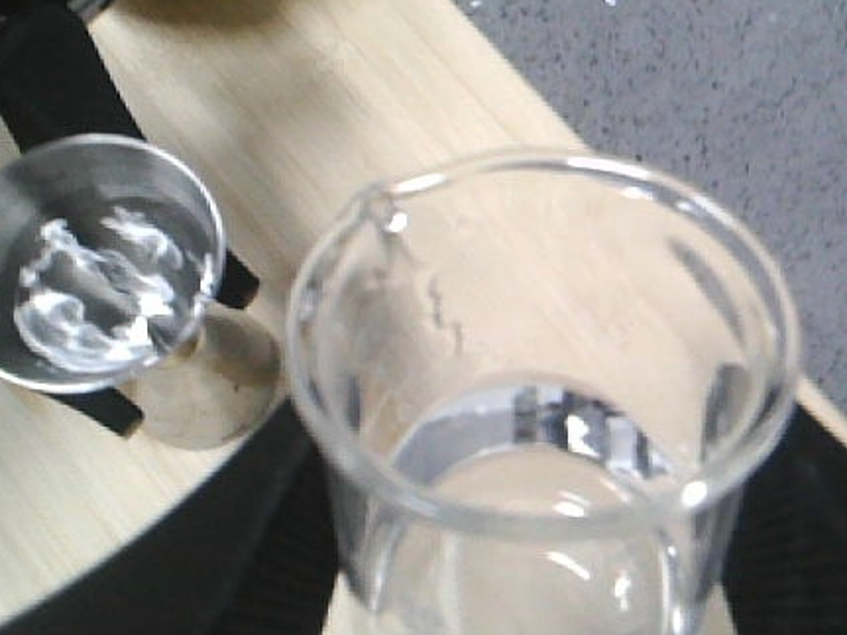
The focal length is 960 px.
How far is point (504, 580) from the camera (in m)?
0.109
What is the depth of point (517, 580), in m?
0.109
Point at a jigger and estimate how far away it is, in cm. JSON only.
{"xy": [87, 270], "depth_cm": 17.9}
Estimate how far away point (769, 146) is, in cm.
34.0
